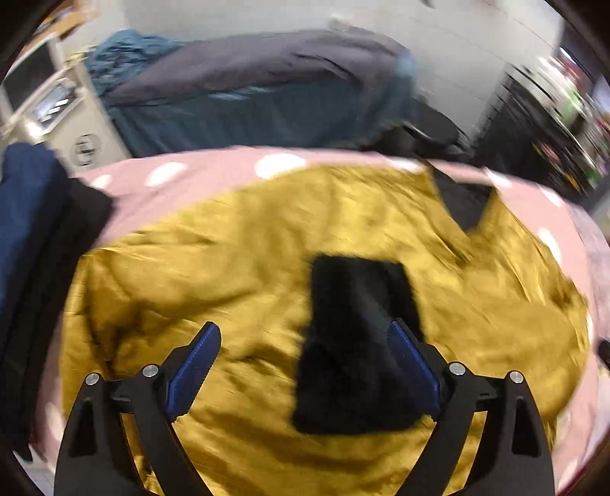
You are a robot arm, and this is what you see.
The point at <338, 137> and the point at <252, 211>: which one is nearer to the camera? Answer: the point at <252, 211>
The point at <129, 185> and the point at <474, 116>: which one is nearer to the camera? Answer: the point at <129, 185>
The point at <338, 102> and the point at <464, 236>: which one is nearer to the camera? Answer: the point at <464, 236>
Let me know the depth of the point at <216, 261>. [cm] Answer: 19.5 cm
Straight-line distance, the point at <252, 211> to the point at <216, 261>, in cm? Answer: 5.8 cm
